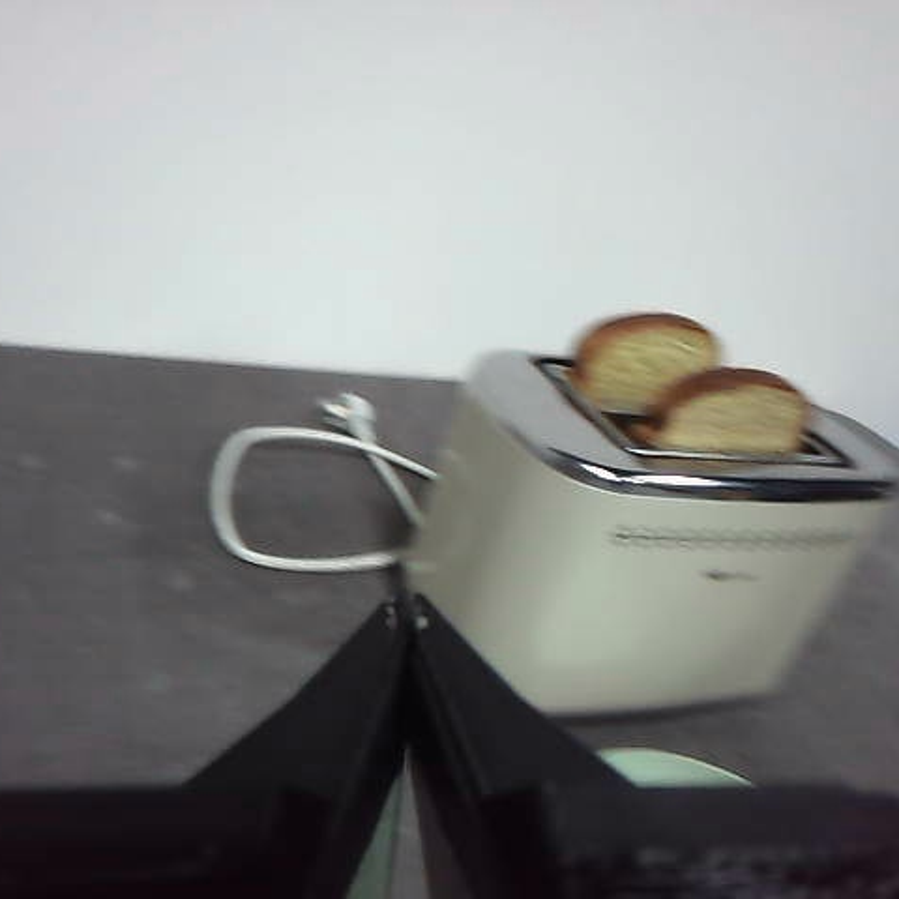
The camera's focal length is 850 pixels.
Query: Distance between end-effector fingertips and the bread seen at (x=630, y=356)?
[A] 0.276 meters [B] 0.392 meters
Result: [B]
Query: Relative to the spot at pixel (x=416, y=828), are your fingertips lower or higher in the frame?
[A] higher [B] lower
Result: [A]
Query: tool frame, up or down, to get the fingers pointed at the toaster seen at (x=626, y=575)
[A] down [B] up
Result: [A]
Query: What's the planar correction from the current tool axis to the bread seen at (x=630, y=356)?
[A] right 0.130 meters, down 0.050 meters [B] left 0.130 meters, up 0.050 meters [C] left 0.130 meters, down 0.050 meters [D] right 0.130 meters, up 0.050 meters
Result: [A]
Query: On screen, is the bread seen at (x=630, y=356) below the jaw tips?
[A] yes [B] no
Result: [B]
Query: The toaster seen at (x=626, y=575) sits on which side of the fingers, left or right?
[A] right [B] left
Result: [A]
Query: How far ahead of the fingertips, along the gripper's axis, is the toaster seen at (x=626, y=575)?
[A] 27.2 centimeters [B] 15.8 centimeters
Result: [A]
